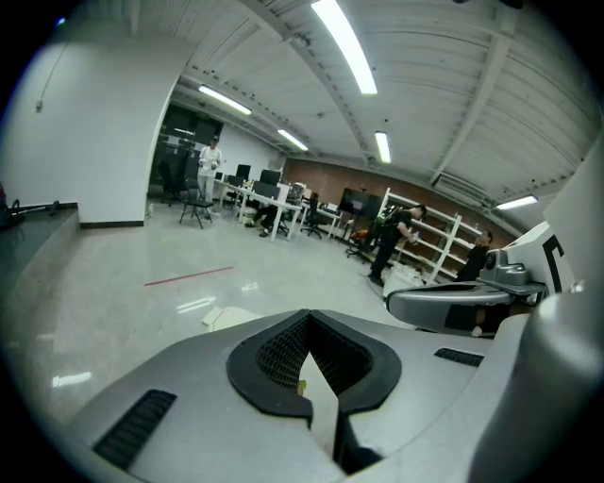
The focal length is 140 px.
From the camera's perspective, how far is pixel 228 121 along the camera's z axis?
323.4cm

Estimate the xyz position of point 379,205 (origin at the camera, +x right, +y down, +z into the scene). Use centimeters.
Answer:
(205.0, -98.6, 359.7)

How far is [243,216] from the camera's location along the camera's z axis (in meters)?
2.994

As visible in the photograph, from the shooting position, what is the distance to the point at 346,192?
158.23 inches

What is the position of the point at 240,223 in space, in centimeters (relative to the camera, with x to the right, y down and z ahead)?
(-145.5, -40.4, 303.2)

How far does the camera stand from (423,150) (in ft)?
7.187

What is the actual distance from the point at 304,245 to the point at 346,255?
3.605 ft

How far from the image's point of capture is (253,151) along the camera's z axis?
181.57 inches

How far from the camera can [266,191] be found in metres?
2.519

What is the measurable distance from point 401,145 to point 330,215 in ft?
8.442

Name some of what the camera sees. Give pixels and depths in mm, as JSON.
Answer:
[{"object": "bin", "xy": [225, 317], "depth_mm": 519}]

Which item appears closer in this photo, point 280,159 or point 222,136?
point 222,136

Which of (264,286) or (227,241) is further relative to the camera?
(227,241)

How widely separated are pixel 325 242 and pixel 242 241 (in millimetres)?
2167

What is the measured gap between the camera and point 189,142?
2999 millimetres

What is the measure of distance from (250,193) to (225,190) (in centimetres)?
214.0

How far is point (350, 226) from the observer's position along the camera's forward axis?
4.380 metres

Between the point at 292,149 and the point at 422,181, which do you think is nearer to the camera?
the point at 422,181
